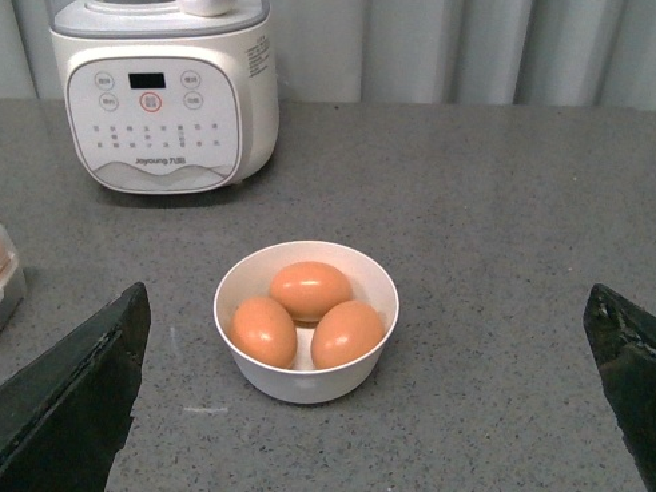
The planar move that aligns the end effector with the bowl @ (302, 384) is 1.5 cm to the left and 18.6 cm down.
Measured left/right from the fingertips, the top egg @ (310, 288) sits 1.1 cm to the left.
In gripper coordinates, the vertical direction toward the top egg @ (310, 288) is down.
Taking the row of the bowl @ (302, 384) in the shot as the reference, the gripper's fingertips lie above it.
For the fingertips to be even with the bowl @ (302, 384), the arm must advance 12.9 cm.
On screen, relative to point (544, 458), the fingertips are higher.
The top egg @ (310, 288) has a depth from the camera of 36.4 cm.
